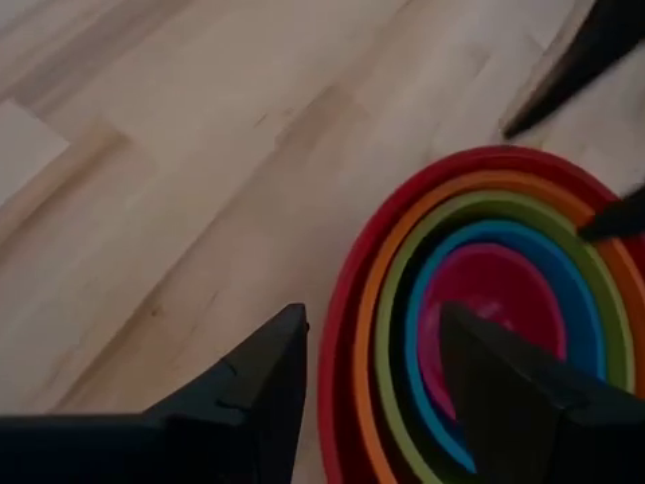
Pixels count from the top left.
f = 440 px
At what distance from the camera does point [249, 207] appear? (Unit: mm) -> 300 mm
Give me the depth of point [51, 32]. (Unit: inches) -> 10.9 in
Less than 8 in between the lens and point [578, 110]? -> no
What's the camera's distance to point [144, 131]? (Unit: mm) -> 285 mm
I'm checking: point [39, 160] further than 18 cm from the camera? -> yes
